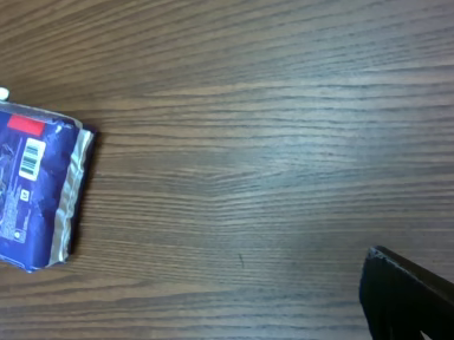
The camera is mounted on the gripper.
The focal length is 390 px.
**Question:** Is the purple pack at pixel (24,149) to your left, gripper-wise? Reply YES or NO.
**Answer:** YES

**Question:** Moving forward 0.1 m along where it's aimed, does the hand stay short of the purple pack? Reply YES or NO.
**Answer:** YES

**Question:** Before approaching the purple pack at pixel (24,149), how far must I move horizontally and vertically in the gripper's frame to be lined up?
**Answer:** left 0.127 m; down 0.080 m

